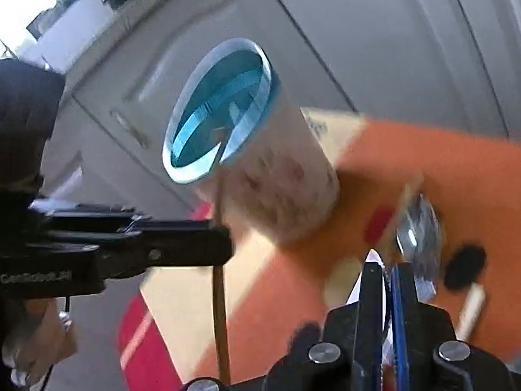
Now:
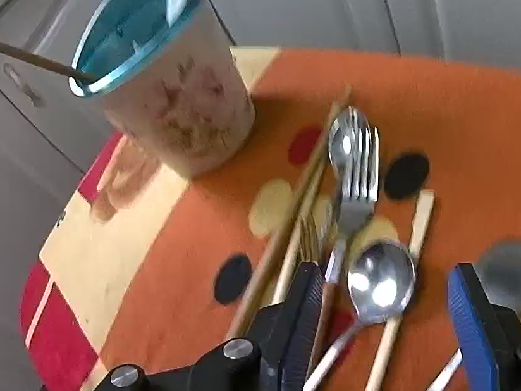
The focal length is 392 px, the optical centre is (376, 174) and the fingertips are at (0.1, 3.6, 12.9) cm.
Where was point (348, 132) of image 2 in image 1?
[414, 224]
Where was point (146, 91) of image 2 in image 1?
[230, 177]
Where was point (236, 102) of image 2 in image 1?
[318, 183]
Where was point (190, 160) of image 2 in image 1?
[276, 231]
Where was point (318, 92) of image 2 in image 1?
[394, 172]
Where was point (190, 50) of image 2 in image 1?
[269, 143]
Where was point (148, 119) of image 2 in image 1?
[234, 197]
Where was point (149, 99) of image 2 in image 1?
[234, 183]
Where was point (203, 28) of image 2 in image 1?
[281, 120]
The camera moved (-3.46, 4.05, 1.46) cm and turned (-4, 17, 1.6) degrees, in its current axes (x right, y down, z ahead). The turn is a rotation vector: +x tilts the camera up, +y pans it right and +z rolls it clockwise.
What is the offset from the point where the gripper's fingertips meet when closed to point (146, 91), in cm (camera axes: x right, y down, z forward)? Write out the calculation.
Match in image 1: (230, 177)
Lens distortion: too large to triangulate
Estimated depth ≈ 20.6 cm
Right of the camera ≈ -14.1 cm
Down from the camera ≈ -5.1 cm
From the fingertips = (right, down, depth) - fingertips = (-14.1, -5.1, 20.6) - (0.1, 3.6, 12.9) = (-14.2, -8.7, 7.7) cm
Between the fingers? no
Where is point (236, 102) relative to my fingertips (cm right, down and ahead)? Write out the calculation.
Match in image 1: (318, 183)
Lens distortion: too large to triangulate
Estimated depth ≈ 27.6 cm
Right of the camera ≈ -10.5 cm
Down from the camera ≈ -5.4 cm
From the fingertips = (right, down, depth) - fingertips = (-10.5, -5.4, 27.6) - (0.1, 3.6, 12.9) = (-10.6, -9.0, 14.7) cm
Between the fingers? no
